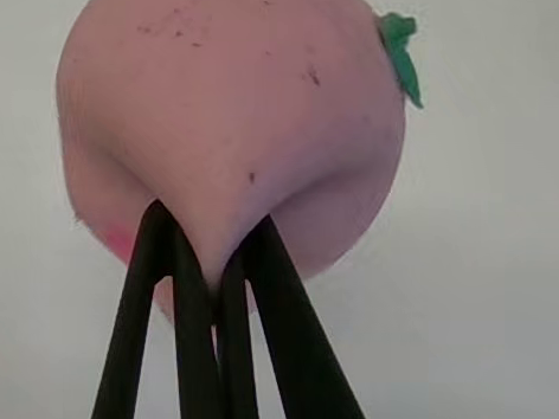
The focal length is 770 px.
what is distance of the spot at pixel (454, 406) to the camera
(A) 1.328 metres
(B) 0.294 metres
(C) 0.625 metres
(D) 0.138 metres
B
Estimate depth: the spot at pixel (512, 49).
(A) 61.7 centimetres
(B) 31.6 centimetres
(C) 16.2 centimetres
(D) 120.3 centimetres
B
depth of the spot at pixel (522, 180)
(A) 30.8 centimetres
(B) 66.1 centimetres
A
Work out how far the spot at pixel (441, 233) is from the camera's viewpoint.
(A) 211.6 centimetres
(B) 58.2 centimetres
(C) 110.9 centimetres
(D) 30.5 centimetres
D
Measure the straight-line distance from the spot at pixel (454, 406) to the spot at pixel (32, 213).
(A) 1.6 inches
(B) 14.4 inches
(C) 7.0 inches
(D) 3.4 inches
C
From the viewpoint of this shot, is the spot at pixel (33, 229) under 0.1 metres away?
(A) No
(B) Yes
A
